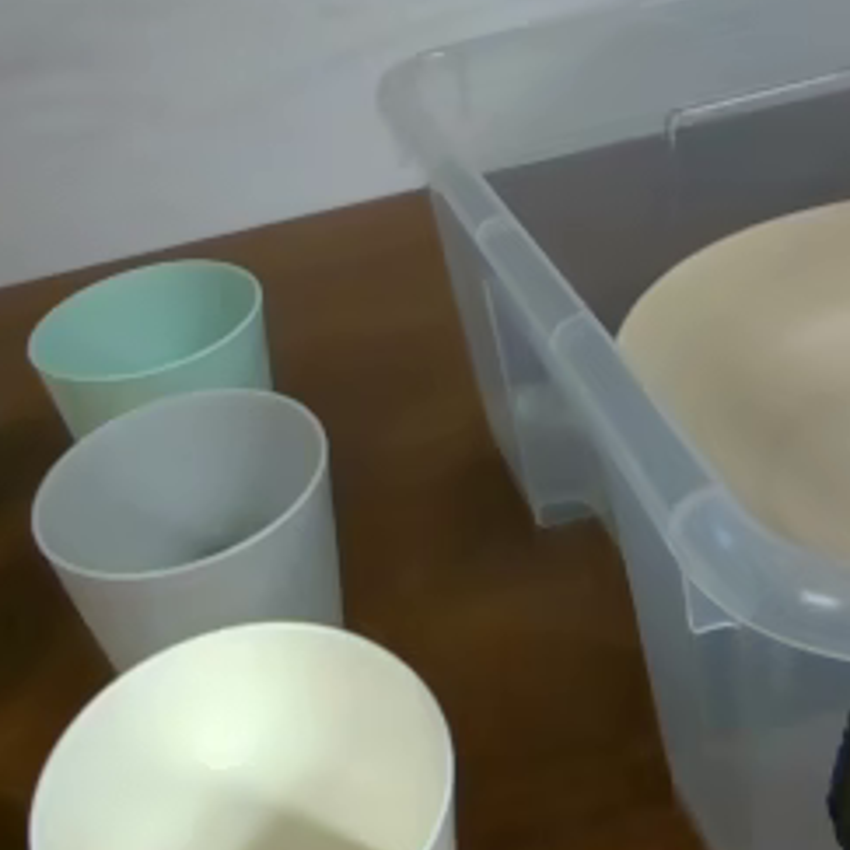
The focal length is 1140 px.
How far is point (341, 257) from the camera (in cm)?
57.5
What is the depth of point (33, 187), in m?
0.611
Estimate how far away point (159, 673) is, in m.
0.230
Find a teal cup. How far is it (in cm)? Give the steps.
Pixel: (152, 334)
Opposite edges: (40, 371), (260, 312)
Span in the image = √((260 − 40)² + (371 − 312)²) = 228 px
Real span ≈ 7.5 cm
Depth = focal length × real span ÷ span in the image = 1140 × 7.5 ÷ 228 = 37.5 cm
